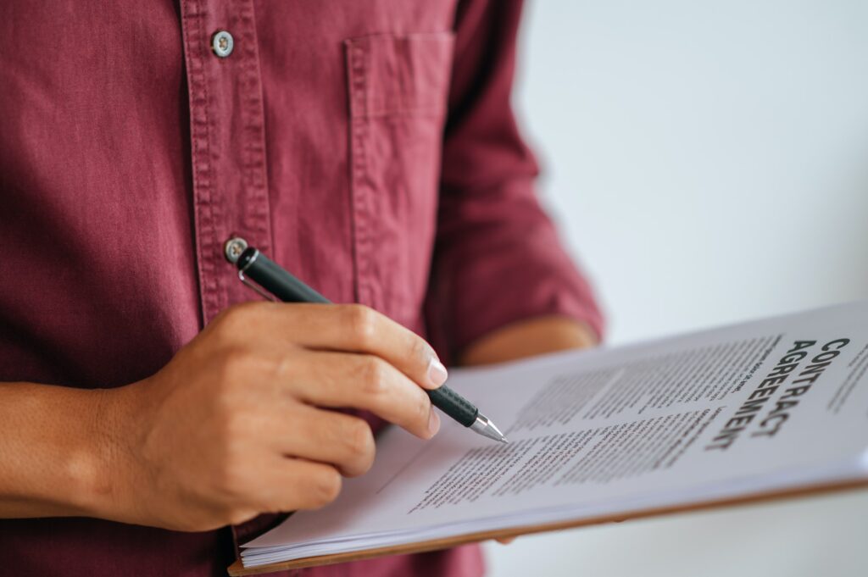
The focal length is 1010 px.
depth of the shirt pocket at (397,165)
Approximately 48.2 cm
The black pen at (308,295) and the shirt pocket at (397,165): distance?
Approximately 12.6 cm
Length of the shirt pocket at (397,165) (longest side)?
Approximately 13.3 cm
